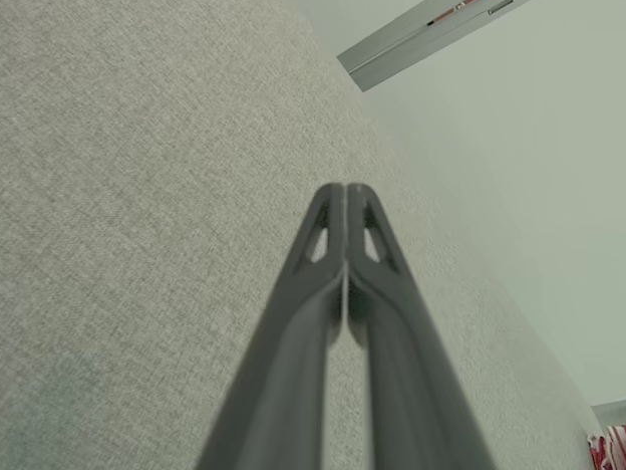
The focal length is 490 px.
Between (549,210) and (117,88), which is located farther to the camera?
(549,210)

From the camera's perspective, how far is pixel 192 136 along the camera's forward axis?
0.724 feet

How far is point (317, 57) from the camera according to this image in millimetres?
359

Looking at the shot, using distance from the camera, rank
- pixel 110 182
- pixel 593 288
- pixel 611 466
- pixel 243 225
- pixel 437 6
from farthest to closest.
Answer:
pixel 593 288 > pixel 437 6 > pixel 611 466 > pixel 243 225 > pixel 110 182

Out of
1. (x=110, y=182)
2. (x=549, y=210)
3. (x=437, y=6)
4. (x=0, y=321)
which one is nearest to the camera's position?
(x=0, y=321)

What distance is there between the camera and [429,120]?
75.1cm

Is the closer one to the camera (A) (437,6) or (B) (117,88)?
(B) (117,88)

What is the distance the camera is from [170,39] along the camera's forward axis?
9.07 inches

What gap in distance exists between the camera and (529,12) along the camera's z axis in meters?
0.616

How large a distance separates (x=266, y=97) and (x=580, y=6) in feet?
1.785

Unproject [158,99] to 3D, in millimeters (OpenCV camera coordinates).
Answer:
(-68, -60, 211)

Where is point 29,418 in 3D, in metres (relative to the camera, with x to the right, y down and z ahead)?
(-0.079, 0.051, 0.143)

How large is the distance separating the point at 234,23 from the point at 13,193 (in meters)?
0.176

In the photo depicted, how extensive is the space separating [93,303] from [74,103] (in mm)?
75

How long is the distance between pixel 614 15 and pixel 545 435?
525 millimetres

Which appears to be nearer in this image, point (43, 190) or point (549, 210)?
point (43, 190)

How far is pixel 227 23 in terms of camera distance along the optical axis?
275 mm

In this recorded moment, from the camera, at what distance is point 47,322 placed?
0.500 feet

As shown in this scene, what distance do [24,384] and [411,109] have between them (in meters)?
0.692

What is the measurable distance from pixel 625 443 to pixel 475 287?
0.306m

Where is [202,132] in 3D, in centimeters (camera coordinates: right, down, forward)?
(-5.2, -4.9, 22.7)

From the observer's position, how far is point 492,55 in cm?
66.4

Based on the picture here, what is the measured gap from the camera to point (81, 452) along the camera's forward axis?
0.496 ft
